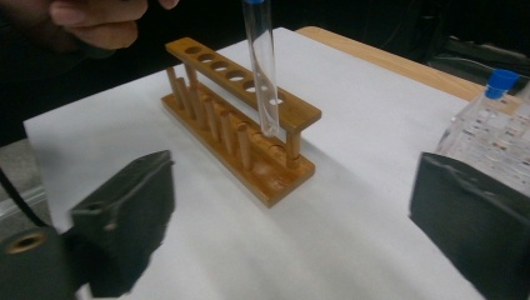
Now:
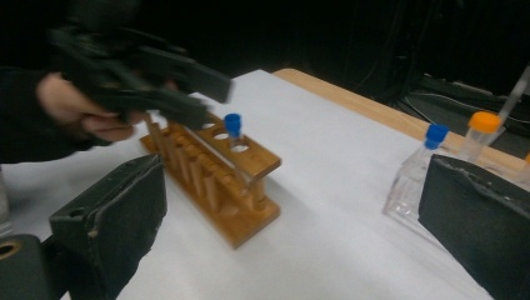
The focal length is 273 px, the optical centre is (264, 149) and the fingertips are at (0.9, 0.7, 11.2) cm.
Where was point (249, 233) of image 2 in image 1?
[283, 191]
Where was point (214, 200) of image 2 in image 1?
[246, 157]
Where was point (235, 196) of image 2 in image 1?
[267, 154]
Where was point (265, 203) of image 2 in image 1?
[299, 161]
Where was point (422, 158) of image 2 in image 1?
[478, 110]
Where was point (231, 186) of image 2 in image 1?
[262, 145]
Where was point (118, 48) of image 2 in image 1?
out of view
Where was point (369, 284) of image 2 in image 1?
[412, 244]
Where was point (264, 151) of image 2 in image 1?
[302, 104]
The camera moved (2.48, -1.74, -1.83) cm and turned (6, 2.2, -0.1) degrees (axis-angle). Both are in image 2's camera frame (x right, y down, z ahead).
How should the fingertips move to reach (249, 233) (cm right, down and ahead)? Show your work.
Same point in image 1: (283, 191)
Lens distortion: small
With the camera's turn undone = (283, 191) rotated by (-6, -2.2, 0.1) degrees = (273, 221)
Parallax in x = 273 − 249 = 24 px
Pixels from centre = 273 − 264 = 9 px
Depth = (focal length × move right − pixels from centre × move ahead) ÷ parallax = (273 × 2.48 − 9 × (-1.83)) ÷ 24 = (677.04 − (-16.47)) ÷ 24 = 693.51 ÷ 24 = 28.9 cm
Right of the camera = (x − centre x) × depth ÷ focal length = (249 − 264) × 28.9 ÷ 273 = -1.6 cm
Down from the camera = (y − centre y) × depth ÷ focal length = (233 − 149) × 28.9 ÷ 273 = 8.9 cm
From the fingertips = (right, down, depth) − fingertips = (-1.6, 8.9, 28.9) − (0.9, 0.7, 11.2) = (-2.5, 8.2, 17.7) cm
Is that point where the fingertips would close? no
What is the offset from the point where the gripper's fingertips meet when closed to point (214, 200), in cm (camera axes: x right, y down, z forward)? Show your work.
Same point in image 1: (246, 157)
Lens distortion: small
With the camera's turn undone = (246, 157) rotated by (-6, -2.2, 0.1) degrees = (235, 186)
Parallax in x = 235 − 214 = 21 px
Pixels from centre = 235 − 264 = -29 px
Depth = (focal length × move right − pixels from centre × move ahead) ÷ parallax = (273 × 2.48 − (-29) × (-1.83)) ÷ 21 = (677.04 − 53.07) ÷ 21 = 623.97 ÷ 21 = 29.7 cm
Right of the camera = (x − centre x) × depth ÷ focal length = (214 − 264) × 29.7 ÷ 273 = -5.4 cm
Down from the camera = (y − centre y) × depth ÷ focal length = (200 − 149) × 29.7 ÷ 273 = 5.5 cm
From the fingertips = (right, down, depth) − fingertips = (-5.4, 5.5, 29.7) − (0.9, 0.7, 11.2) = (-6.3, 4.8, 18.5) cm
Is that point where the fingertips would close? no
